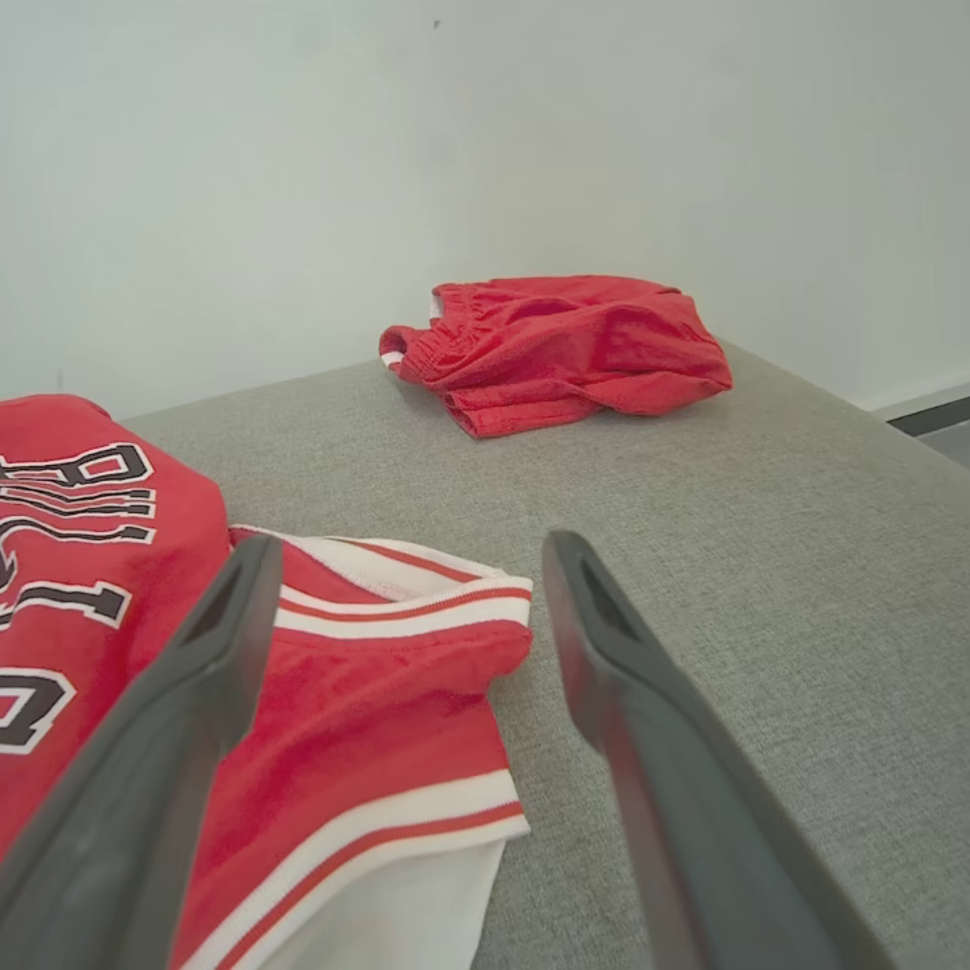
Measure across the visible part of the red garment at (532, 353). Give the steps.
Real span ≈ 16.7 cm
Edges: (390, 368), (710, 336)
Apparent span = √((710 − 390)² + (368 − 336)²) = 322 px
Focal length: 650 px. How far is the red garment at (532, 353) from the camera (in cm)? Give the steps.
Distance = focal length × real span ÷ apparent span = 650 × 16.7 ÷ 322 = 33.7 cm
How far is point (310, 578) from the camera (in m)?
0.236
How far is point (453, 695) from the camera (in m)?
0.194
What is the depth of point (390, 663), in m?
0.189
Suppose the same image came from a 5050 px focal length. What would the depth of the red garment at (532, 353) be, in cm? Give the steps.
Distance = focal length × real span ÷ apparent span = 5050 × 16.7 ÷ 322 = 261.9 cm
